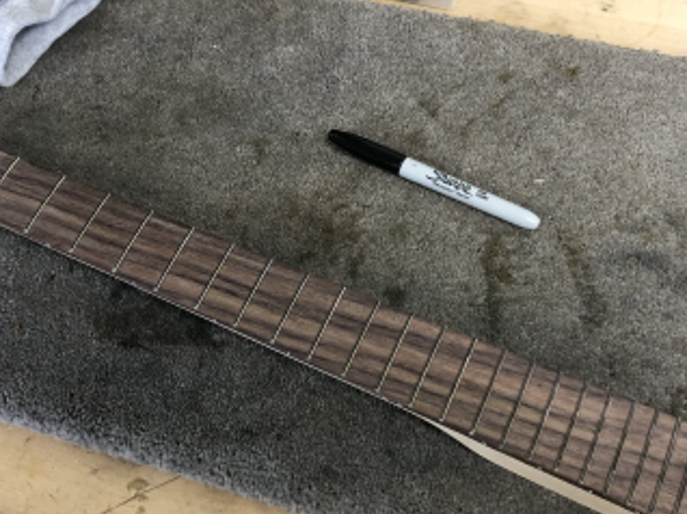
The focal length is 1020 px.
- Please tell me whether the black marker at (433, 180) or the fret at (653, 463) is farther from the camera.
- That's the black marker.
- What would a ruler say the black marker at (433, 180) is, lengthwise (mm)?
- I make the black marker at (433, 180) about 142 millimeters.
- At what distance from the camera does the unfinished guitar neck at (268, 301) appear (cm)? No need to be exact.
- The depth is 58 centimeters.
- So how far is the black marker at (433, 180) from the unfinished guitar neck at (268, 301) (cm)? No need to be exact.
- Straight line: 13 centimeters.
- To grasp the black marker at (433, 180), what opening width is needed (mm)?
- It's about 13 millimeters across.
